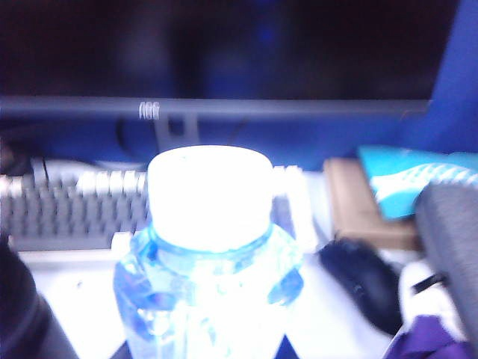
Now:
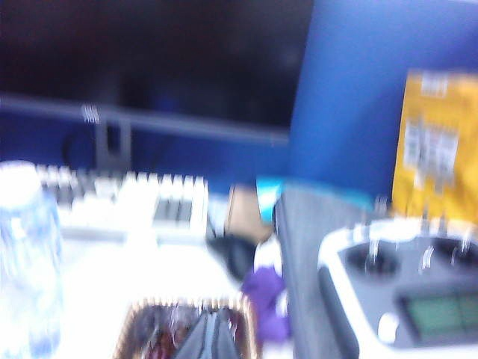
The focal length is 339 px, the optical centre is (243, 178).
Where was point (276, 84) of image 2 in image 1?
[417, 36]
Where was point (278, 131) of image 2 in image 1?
[413, 104]
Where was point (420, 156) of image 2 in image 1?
out of view
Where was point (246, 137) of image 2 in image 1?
[364, 117]
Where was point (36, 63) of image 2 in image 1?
[67, 55]
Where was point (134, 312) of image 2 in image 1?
out of view
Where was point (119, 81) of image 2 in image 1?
[182, 63]
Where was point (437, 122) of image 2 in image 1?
out of view
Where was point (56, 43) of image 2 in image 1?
[87, 21]
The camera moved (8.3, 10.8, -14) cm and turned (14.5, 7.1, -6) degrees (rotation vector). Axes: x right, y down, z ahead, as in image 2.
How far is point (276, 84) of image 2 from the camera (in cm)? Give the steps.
Match in image 1: (417, 36)
Lens distortion: small
With the camera's turn undone = (417, 36) rotated by (-14.5, -7.1, 6) degrees = (366, 148)
Shift in x = 366 - 276 = 90 px
Pixels from centre = 366 - 243 = 123 px
Depth = (focal length * move right - pixels from centre * move ahead) / shift = (339 * 8.3 - 123 * (-14)) / 90 = (2813.7 - (-1722)) / 90 = 4535.7 / 90 = 50.4 cm
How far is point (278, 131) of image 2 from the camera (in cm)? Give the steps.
Match in image 1: (413, 104)
Lens distortion: small
With the camera's turn undone = (413, 104) rotated by (-14.5, -7.1, 6) degrees = (363, 207)
Shift in x = 363 - 278 = 85 px
Pixels from centre = 363 - 243 = 120 px
Depth = (focal length * move right - pixels from centre * move ahead) / shift = (339 * 8.3 - 120 * (-14)) / 85 = (2813.7 - (-1680)) / 85 = 4493.7 / 85 = 52.9 cm
